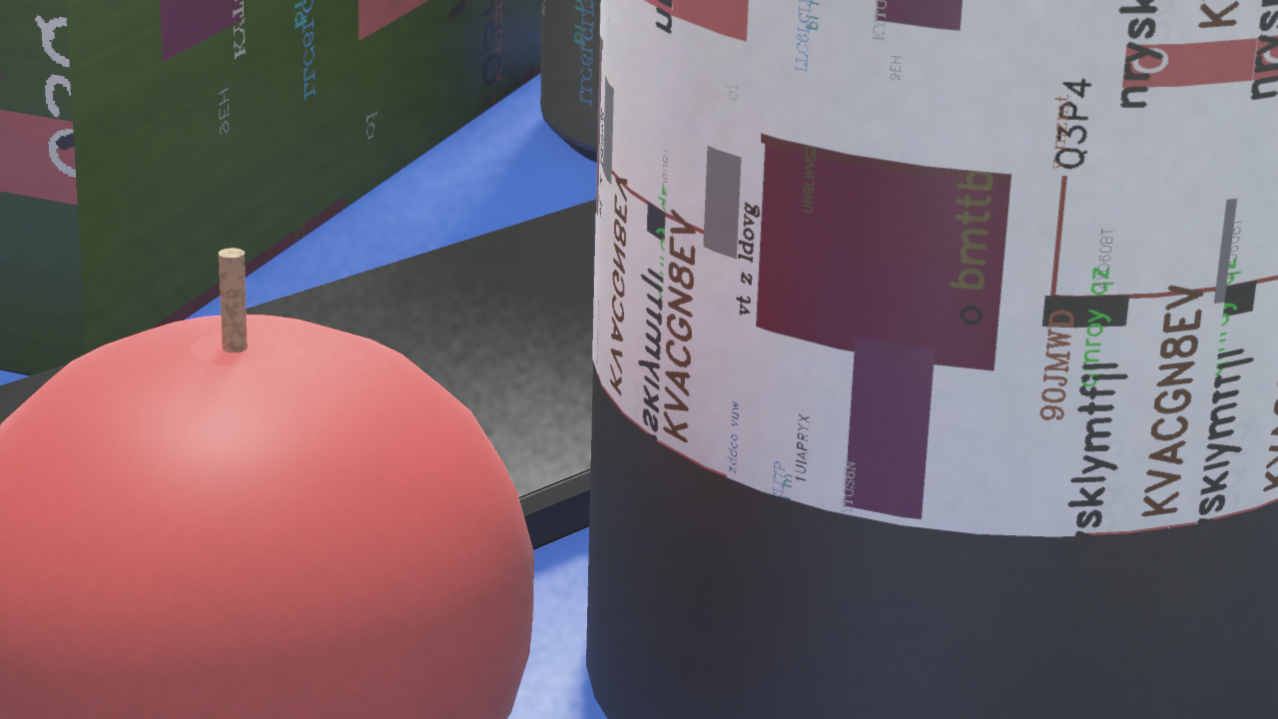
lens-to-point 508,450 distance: 35.8 cm.
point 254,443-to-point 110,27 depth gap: 12.3 cm.
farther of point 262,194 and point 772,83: Point 262,194.
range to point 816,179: 26.2 cm.
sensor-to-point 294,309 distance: 40.0 cm.
